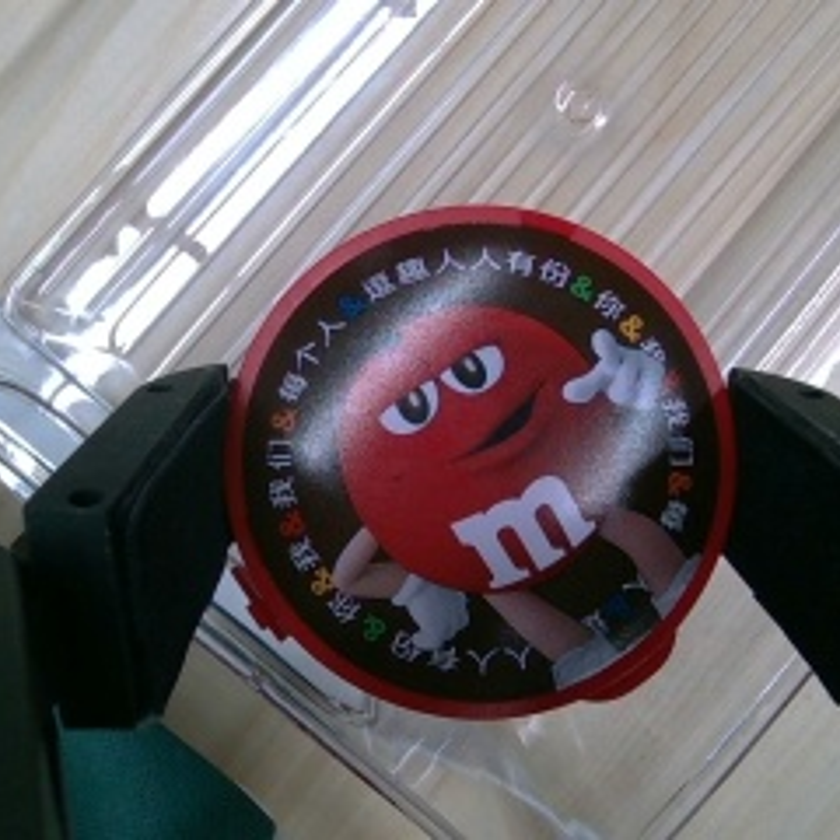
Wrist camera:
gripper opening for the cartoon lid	6 cm
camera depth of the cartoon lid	8 cm
